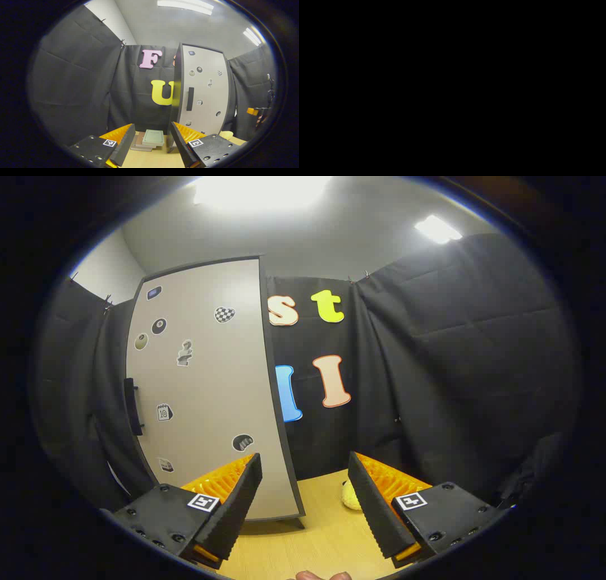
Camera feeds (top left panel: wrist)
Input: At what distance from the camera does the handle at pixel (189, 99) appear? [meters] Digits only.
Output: 0.397
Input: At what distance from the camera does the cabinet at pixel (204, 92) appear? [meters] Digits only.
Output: 0.403
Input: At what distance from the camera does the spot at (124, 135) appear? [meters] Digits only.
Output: 0.098
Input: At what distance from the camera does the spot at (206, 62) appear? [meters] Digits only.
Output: 0.433
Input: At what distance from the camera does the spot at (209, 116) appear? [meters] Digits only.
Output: 0.376
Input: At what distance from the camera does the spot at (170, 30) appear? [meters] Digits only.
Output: 1.696
